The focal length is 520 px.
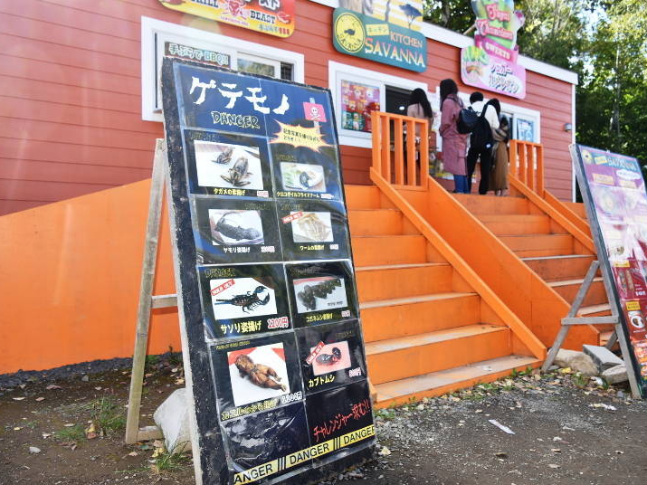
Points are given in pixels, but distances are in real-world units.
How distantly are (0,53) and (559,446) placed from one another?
632 cm

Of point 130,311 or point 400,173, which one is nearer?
point 130,311

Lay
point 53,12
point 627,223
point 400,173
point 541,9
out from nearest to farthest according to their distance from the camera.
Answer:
point 627,223, point 53,12, point 400,173, point 541,9

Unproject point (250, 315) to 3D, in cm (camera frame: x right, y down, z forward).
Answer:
(-38, 38, 274)

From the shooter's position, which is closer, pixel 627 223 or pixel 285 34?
pixel 627 223

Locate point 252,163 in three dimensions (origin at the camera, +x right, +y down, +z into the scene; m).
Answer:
(-0.41, -0.45, 2.97)

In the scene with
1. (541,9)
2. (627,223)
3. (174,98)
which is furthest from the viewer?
(541,9)

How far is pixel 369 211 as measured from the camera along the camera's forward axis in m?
6.25

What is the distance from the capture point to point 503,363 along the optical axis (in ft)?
16.4

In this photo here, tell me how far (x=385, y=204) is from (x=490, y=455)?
13.2 feet

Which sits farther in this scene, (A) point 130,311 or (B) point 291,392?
(A) point 130,311

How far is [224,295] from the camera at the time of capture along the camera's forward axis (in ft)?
8.82

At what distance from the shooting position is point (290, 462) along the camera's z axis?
270cm

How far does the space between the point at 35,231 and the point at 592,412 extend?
5137 millimetres

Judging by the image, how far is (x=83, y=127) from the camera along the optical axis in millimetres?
5979

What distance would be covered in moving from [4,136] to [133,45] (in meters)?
1.83

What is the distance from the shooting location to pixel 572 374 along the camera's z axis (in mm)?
4861

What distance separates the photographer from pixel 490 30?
9.99 metres

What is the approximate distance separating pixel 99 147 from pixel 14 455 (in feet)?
12.2

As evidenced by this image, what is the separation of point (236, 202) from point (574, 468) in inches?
99.7

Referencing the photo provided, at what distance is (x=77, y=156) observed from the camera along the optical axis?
5929 mm

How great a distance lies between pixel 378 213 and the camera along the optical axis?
6342 mm

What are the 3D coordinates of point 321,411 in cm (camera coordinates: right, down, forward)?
(-1, 93, 288)
